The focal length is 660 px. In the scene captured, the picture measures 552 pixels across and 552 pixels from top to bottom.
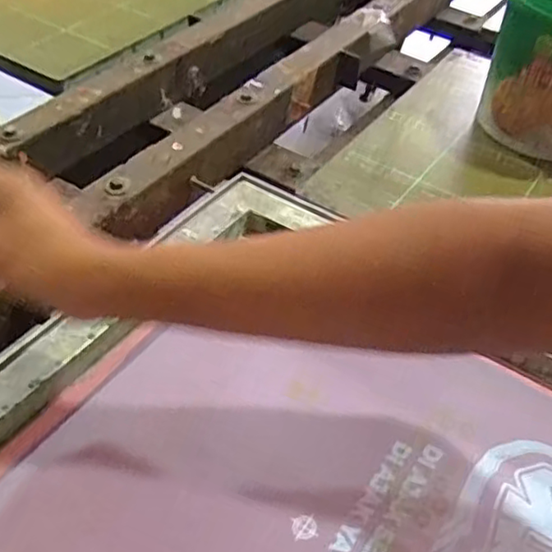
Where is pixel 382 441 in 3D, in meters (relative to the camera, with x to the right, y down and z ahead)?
(0.076, 0.119, 0.466)

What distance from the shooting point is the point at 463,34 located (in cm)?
101.4

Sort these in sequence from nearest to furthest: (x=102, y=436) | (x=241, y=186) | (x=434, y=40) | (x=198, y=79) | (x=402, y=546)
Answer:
(x=402, y=546) → (x=102, y=436) → (x=241, y=186) → (x=198, y=79) → (x=434, y=40)

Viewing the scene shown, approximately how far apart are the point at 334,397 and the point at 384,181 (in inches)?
10.23

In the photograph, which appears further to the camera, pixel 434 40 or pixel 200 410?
pixel 434 40

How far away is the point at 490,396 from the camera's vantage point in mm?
486

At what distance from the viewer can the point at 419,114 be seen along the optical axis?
29.96 inches

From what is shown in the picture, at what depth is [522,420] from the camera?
0.478m

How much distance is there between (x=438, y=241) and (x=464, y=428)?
18.7cm

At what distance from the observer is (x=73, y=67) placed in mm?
827

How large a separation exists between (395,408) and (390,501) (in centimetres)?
7.3

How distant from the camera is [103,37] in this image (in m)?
0.857

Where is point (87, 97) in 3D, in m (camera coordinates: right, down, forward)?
(-0.195, -0.184, 0.698)

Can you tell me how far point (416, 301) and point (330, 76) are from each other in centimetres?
48.8

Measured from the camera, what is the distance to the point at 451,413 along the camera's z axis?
47.9cm

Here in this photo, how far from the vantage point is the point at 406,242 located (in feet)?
1.153

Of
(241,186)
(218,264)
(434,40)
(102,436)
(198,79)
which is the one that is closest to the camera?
(218,264)

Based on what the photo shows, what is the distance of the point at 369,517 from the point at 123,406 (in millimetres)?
190

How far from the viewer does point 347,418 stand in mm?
480

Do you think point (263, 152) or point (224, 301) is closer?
point (224, 301)

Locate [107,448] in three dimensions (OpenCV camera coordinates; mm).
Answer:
(-116, 119, 454)

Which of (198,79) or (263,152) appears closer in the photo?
(263,152)

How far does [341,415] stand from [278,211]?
8.01 inches
